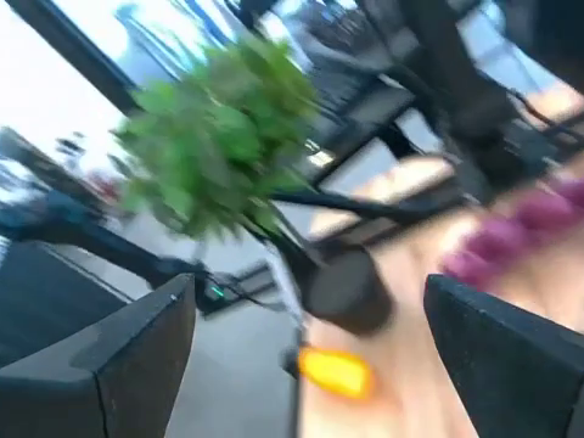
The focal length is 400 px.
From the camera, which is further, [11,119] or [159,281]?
[11,119]

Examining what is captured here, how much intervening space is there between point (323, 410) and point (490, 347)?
50.6 cm

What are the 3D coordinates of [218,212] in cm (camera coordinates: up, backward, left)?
(0.6, -36.9, 7.0)

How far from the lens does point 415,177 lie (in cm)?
73.1

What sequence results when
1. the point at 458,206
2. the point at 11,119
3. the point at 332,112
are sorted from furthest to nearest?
1. the point at 11,119
2. the point at 332,112
3. the point at 458,206

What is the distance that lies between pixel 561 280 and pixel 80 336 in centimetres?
51.4

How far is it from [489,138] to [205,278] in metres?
0.623

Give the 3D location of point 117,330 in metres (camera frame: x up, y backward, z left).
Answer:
(-0.020, -0.070, 0.032)

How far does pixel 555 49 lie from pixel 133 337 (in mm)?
190

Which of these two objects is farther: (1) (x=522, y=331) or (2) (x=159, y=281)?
(2) (x=159, y=281)

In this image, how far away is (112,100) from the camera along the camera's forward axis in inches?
21.27

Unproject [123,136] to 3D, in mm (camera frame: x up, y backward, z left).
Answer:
(78, -366, 160)

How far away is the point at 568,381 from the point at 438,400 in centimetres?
44.0

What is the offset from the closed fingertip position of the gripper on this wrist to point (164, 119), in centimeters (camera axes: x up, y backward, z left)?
(10.6, -23.1, 11.8)

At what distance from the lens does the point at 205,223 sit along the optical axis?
1.227 ft

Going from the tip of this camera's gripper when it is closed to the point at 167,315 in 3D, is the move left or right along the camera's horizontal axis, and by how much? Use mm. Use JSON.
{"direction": "left", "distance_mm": 32}

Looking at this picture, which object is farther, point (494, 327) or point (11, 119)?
point (11, 119)

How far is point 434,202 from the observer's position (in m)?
0.621

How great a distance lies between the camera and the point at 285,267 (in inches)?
26.64

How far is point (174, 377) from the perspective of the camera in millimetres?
86

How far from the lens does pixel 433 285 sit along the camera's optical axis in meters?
0.104

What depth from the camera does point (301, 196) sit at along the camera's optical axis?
0.627m

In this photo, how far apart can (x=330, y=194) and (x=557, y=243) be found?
0.313 m

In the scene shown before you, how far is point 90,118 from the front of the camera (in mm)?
3933

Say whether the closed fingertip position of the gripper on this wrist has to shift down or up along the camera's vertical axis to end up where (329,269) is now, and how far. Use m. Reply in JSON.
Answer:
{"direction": "down", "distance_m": 0.053}

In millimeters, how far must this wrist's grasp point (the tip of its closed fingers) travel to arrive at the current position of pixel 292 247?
483

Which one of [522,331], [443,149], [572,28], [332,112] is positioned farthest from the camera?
[332,112]
